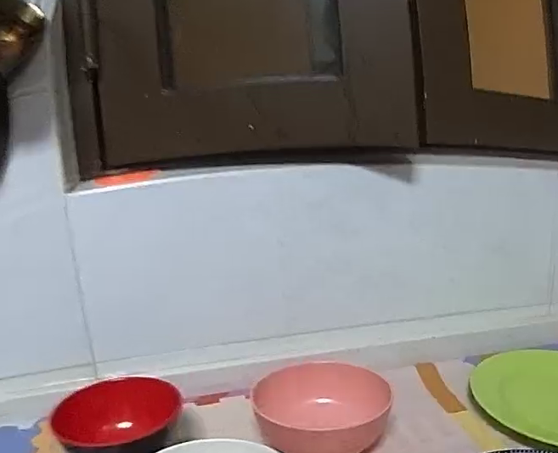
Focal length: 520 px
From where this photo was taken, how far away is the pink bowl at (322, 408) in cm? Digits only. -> 48.1
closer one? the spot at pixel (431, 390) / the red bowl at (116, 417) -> red bowl at (116, 417)
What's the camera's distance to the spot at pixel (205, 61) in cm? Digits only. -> 56.1
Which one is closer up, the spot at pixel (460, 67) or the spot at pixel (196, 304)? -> spot at pixel (196, 304)
